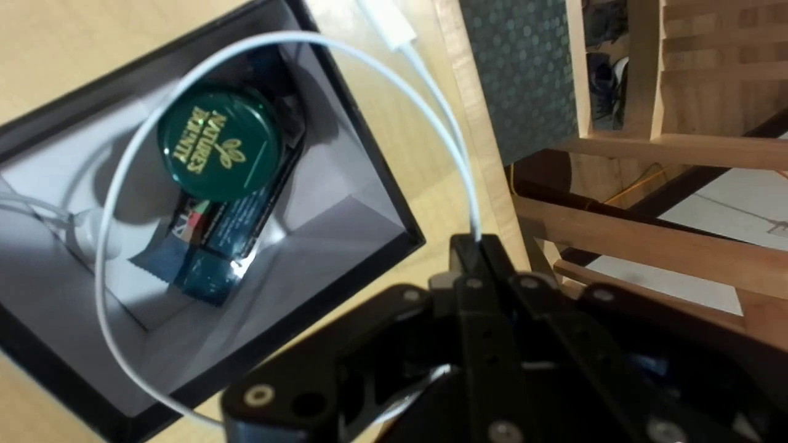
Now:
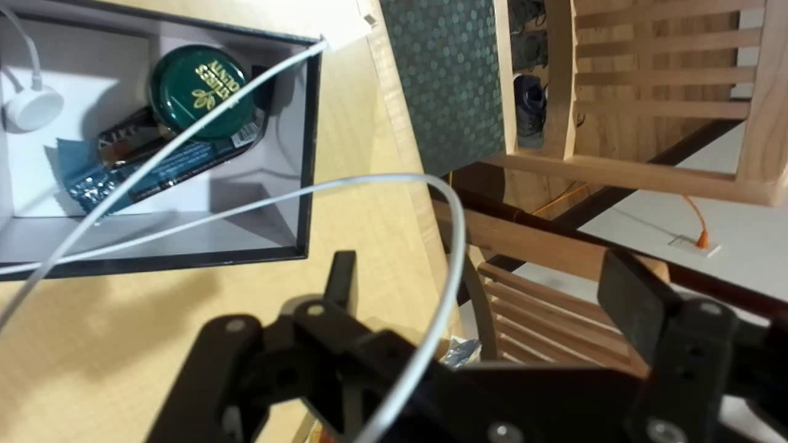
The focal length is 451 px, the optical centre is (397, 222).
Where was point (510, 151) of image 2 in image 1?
[583, 134]
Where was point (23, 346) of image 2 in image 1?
hidden
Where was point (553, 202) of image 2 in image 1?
[626, 191]
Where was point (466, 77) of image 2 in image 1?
[534, 52]
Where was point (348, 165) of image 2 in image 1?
[412, 150]
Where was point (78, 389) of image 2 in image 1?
hidden
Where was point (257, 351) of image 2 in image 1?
on the gripper
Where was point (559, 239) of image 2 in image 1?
[657, 229]
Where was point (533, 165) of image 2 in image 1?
[612, 148]
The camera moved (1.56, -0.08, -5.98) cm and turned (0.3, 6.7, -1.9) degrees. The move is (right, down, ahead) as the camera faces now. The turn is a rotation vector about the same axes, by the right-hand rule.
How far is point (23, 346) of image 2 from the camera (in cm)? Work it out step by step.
Match in image 1: hidden, so can't triangulate
Estimated depth ≈ 29.8 cm
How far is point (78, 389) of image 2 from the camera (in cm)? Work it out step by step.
Match in image 1: hidden, so can't triangulate
Estimated depth ≈ 32.1 cm
